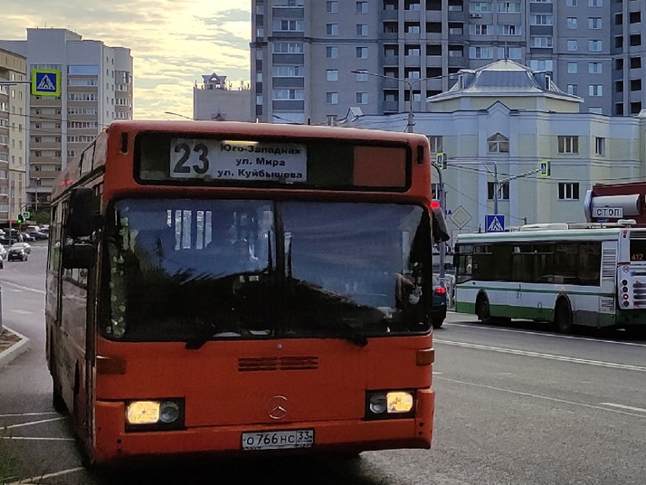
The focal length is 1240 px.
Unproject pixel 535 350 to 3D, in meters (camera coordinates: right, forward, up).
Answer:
(4.19, 24.36, -2.13)

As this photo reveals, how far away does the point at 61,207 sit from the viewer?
533 inches

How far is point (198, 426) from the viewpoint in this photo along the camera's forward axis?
27.6ft

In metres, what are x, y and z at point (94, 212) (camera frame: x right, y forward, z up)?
(-1.59, 8.60, 0.21)

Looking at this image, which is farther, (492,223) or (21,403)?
(492,223)

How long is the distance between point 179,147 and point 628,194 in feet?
127

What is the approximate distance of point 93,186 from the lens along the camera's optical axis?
9700 mm

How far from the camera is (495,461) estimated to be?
10.6 meters

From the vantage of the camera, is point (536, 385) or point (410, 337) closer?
point (410, 337)

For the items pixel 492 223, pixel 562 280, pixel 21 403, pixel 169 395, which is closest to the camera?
pixel 169 395

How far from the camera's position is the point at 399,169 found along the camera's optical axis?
365 inches

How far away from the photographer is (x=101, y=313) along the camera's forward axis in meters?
8.50

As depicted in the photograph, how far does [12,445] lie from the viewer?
11636mm

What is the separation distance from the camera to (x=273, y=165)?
8.99 meters

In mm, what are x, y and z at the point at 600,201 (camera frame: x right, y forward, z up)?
(10364, 46330, 1535)

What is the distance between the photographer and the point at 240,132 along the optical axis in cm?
894

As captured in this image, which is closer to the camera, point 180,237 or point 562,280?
point 180,237

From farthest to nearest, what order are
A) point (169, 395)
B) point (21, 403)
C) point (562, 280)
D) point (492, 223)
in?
1. point (492, 223)
2. point (562, 280)
3. point (21, 403)
4. point (169, 395)

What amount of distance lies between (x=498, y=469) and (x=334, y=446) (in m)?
2.09

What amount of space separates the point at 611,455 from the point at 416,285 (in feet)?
9.84

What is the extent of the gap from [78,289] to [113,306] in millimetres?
1732

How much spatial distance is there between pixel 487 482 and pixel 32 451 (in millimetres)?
4375

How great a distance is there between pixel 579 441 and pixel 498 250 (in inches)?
899
